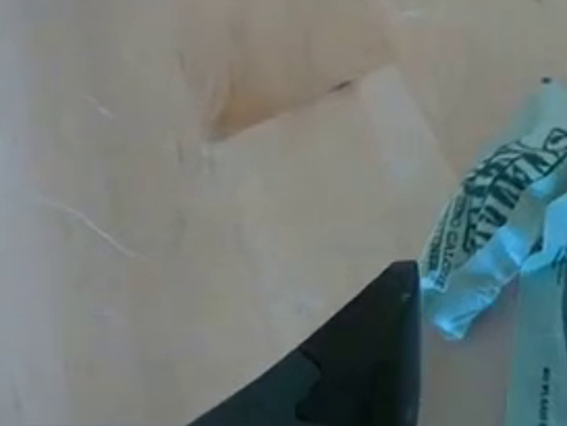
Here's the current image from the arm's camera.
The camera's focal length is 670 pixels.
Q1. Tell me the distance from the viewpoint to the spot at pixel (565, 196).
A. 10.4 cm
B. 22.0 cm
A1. A

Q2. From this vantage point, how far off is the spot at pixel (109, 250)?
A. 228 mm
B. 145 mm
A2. B

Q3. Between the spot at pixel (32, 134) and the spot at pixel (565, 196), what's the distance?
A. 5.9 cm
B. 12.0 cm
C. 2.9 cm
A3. B

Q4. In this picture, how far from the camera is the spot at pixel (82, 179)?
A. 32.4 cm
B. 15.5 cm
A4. B

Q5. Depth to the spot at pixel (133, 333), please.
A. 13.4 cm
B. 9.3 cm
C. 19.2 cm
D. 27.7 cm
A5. A

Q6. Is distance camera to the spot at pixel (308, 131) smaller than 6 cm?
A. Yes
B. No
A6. B

